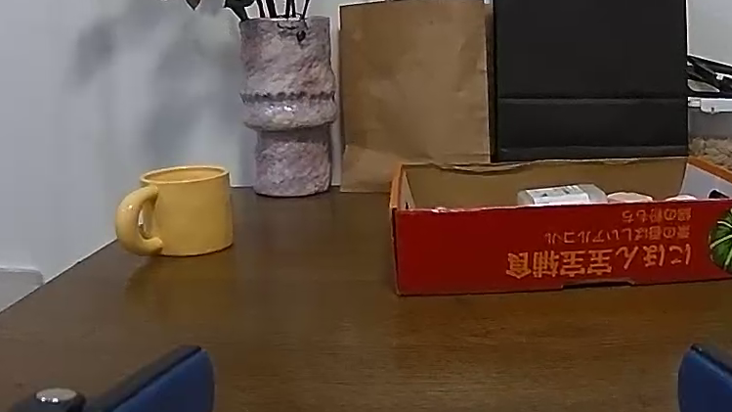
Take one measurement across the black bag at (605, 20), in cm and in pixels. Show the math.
Real size ≈ 25.3 cm
Endpoints: (493, 20), (685, 20)
Apparent size = 685 - 493 = 192 px
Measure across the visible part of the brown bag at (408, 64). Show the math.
Real size ≈ 20.6 cm
Endpoints: (339, 66), (486, 62)
Apparent size = √((486 - 339)² + (66 - 62)²) = 147 px
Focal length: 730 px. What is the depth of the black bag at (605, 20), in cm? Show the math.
Depth = focal length × real size / apparent size = 730 × 25.3 / 192 = 96.2 cm
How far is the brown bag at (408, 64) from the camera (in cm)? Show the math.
Depth = focal length × real size / apparent size = 730 × 20.6 / 147 = 102.3 cm
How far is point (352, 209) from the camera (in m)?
0.872
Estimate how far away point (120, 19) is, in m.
1.043
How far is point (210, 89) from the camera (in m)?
1.057
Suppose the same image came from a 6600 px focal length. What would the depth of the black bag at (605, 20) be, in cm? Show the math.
Depth = focal length × real size / apparent size = 6600 × 25.3 / 192 = 869.7 cm
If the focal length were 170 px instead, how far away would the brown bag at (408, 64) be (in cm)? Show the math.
Depth = focal length × real size / apparent size = 170 × 20.6 / 147 = 23.8 cm
